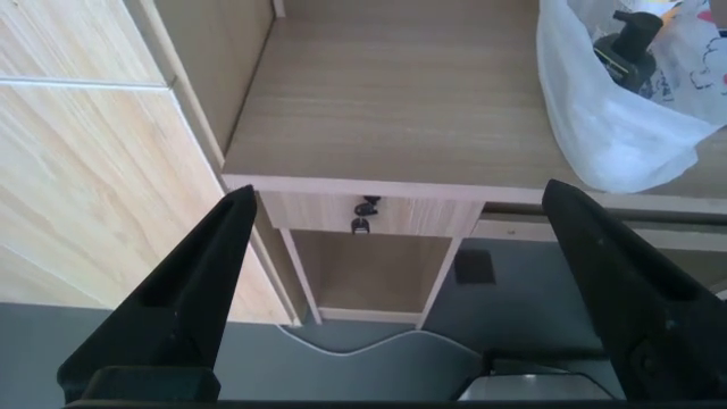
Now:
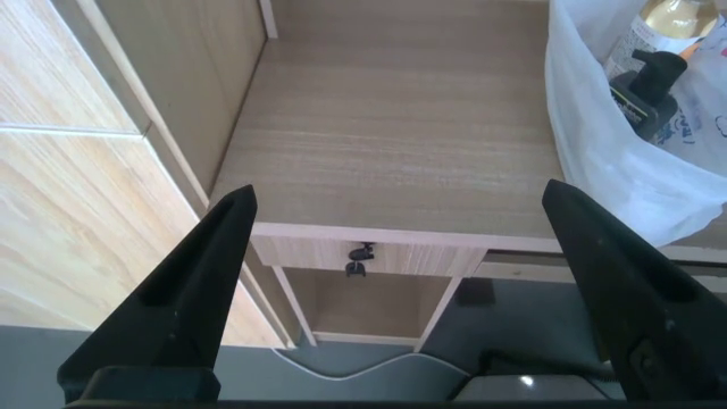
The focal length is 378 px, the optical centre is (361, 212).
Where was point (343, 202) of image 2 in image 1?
[349, 159]
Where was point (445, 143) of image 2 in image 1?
[443, 108]
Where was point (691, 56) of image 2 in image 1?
[670, 21]
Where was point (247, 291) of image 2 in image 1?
[257, 258]
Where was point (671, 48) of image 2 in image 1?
[651, 10]
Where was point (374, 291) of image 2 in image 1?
[377, 269]
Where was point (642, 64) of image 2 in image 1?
[623, 24]
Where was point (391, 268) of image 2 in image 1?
[394, 228]
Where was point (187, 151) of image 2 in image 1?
[206, 109]
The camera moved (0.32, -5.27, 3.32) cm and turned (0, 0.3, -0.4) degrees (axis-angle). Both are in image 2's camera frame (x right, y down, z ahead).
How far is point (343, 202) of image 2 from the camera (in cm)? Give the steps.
In image 1: (349, 159)
Lens distortion: small
With the camera's turn undone = (349, 159) rotated by (0, -0.3, 0.4) degrees = (347, 159)
Parallax in y = 159 − 202 = -43 px
Pixels from centre = 159 − 212 = -53 px
Depth = (focal length × move down − pixels from centre × move ahead) / parallax = (378 × (-5.27) − (-53) × 3.32) / (-43) = (-1992.06 − (-175.96)) / (-43) = -1816.1 / (-43) = 42.2 cm
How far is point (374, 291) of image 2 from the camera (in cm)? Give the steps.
In image 1: (377, 269)
Lens distortion: small
With the camera's turn undone = (377, 269) rotated by (0, -0.3, 0.4) degrees = (375, 269)
Parallax in y = 269 − 291 = -22 px
Pixels from centre = 269 − 212 = 57 px
Depth = (focal length × move down − pixels from centre × move ahead) / parallax = (378 × (-5.27) − 57 × 3.32) / (-22) = (-1992.06 − 189.24) / (-22) = -2181.3 / (-22) = 99.2 cm
